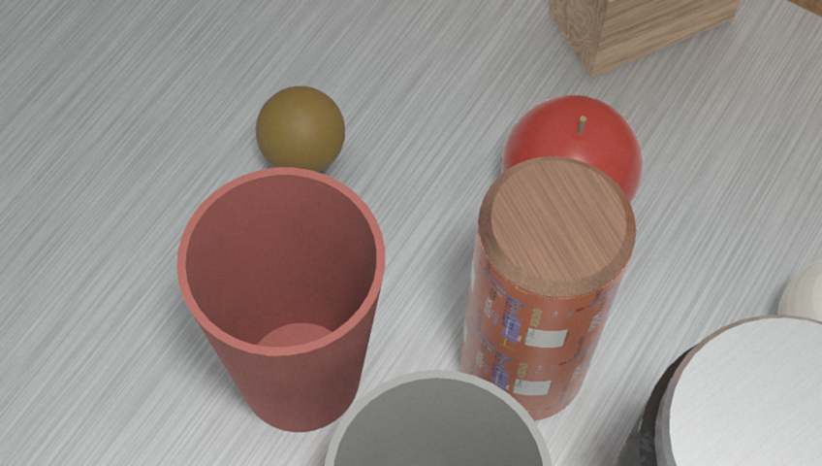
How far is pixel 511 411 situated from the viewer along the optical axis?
0.458m

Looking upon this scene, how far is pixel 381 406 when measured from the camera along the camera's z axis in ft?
1.525

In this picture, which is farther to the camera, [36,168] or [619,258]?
[36,168]

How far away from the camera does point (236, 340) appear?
0.440 metres

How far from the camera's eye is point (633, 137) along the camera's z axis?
557mm

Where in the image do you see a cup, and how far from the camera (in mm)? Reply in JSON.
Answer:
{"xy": [286, 290], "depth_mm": 537}

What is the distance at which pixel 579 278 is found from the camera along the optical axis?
0.430 m

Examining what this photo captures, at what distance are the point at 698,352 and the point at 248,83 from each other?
29.5 cm

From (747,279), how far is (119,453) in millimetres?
278

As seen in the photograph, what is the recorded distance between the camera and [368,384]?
1.817 ft

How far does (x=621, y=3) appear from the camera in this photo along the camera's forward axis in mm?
576

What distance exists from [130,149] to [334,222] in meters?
0.158

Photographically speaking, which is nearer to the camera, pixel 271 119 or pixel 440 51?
pixel 271 119

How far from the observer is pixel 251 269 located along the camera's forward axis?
0.513m

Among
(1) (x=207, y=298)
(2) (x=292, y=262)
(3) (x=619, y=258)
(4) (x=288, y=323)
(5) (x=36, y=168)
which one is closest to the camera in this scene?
(3) (x=619, y=258)

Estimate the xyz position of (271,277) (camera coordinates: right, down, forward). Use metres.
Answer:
(-0.055, 0.018, 0.525)

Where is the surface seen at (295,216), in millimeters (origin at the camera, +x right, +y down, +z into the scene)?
(-43, -6, 491)

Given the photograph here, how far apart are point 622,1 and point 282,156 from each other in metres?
0.163
